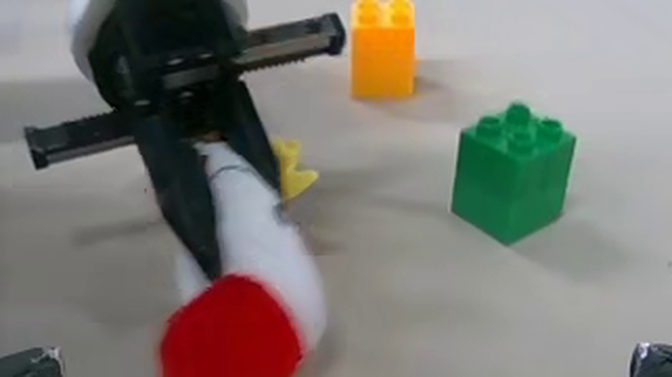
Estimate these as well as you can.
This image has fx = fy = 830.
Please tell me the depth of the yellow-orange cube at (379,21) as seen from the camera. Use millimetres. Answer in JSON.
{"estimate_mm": 387}
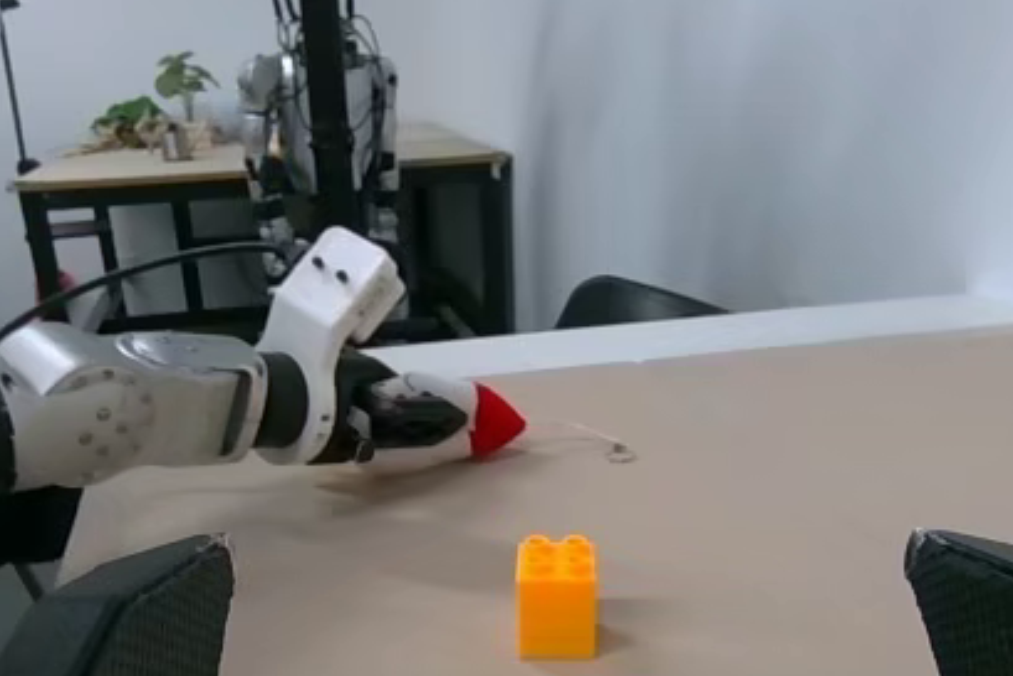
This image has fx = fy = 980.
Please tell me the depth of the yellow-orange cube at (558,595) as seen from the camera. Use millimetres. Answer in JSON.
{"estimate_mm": 366}
